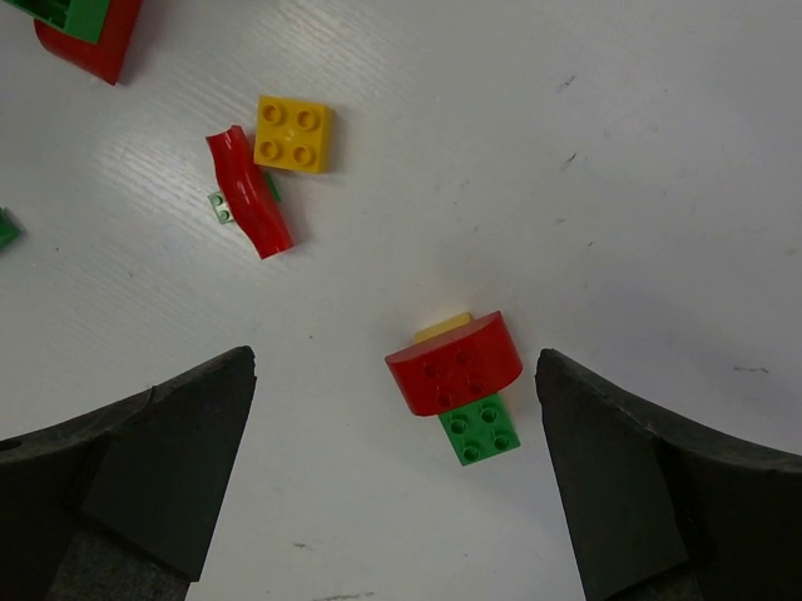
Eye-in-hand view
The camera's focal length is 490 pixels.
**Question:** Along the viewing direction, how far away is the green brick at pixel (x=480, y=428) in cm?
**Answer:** About 24.0 cm.

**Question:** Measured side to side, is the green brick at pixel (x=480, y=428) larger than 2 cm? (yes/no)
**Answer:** Yes.

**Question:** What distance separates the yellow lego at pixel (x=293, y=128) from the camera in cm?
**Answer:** About 22.7 cm.

